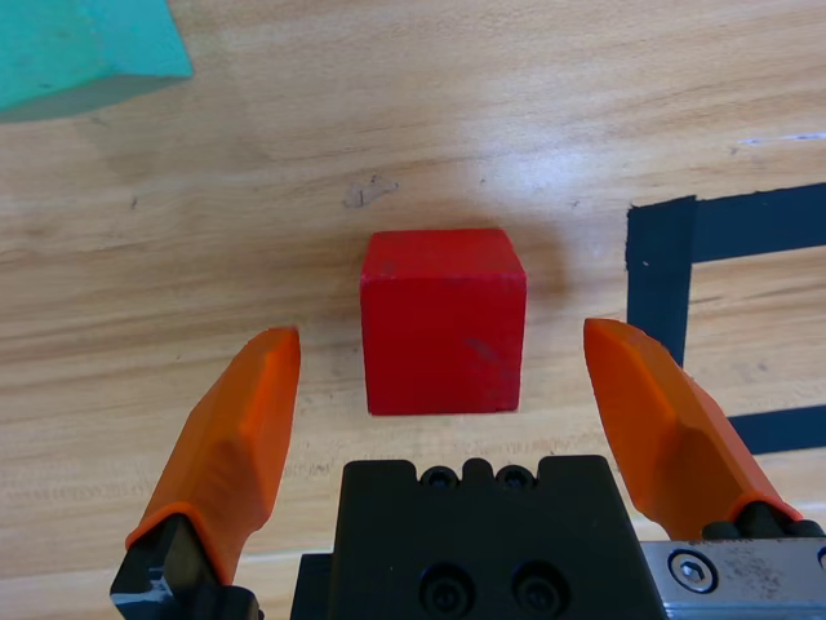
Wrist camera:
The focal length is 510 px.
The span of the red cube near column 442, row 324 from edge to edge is 4 centimeters.
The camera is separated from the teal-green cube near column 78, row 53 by 10 centimeters.
